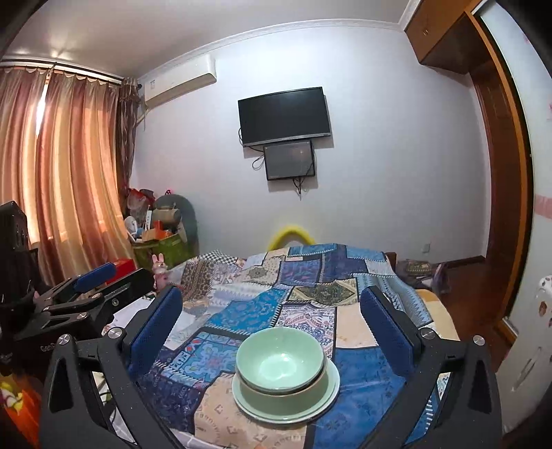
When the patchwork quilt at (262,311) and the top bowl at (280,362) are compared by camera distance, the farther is the patchwork quilt.
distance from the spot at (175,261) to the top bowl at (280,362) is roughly 63.4 inches
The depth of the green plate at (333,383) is 11.3 inches.
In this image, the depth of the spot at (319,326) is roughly 19.8 inches.
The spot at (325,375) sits 11.0 inches from the camera.
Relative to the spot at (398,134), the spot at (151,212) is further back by 14.9 inches.
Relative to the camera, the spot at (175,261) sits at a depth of 67.4 inches.
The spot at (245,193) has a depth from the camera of 72.0 inches.
